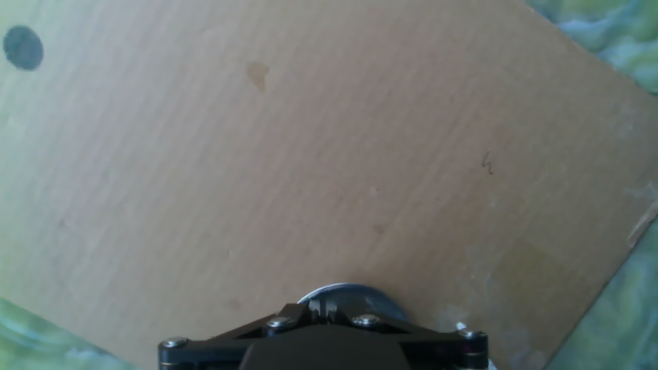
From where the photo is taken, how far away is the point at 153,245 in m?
0.268

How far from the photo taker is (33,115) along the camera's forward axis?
254mm

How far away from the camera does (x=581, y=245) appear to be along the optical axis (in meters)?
0.277

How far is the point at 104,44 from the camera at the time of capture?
0.248 meters

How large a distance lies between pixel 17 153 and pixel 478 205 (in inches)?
10.25

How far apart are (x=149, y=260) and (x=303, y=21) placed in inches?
6.35

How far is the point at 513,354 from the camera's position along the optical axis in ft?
0.942

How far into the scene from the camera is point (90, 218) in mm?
264

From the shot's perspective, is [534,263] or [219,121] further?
[534,263]

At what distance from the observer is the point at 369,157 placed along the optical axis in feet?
0.866

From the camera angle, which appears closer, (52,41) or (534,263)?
(52,41)

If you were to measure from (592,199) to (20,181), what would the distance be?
327 mm

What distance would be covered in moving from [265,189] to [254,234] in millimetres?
28

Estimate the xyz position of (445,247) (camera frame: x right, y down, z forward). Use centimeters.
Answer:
(6.7, 3.9, 27.4)

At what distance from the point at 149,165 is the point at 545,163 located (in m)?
0.225

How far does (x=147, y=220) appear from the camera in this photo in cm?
26.6

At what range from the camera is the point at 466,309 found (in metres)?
0.281

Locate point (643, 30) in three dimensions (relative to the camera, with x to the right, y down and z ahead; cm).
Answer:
(17.5, -8.5, 26.1)

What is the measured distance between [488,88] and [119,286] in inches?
9.44

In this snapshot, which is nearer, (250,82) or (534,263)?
(250,82)

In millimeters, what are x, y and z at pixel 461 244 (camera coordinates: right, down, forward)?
(76, 37, 274)
